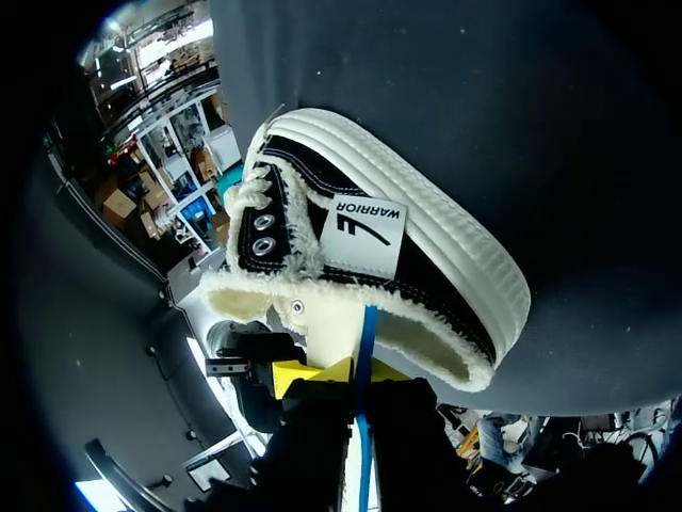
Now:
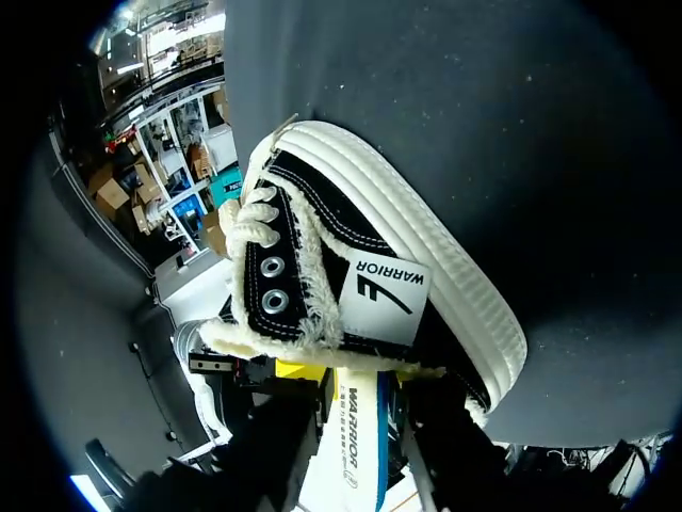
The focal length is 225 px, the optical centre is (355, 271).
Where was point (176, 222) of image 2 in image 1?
[185, 225]
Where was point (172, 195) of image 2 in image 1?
[179, 199]
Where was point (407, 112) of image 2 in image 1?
[372, 81]
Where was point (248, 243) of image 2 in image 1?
[245, 208]
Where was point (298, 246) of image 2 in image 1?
[287, 203]
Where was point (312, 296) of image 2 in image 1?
[296, 237]
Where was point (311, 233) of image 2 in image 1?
[298, 192]
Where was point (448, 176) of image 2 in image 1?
[413, 128]
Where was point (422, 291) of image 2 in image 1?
[398, 224]
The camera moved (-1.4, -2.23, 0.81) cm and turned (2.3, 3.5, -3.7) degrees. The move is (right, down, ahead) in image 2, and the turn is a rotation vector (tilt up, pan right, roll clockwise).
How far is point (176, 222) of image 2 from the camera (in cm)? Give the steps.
Same point in image 1: (185, 225)
Lens distortion: too large to triangulate
Depth by eye ~ 193.7 cm
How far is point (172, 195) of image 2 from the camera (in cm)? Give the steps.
Same point in image 1: (179, 199)
Lens distortion: too large to triangulate
Depth by eye ~ 168.1 cm
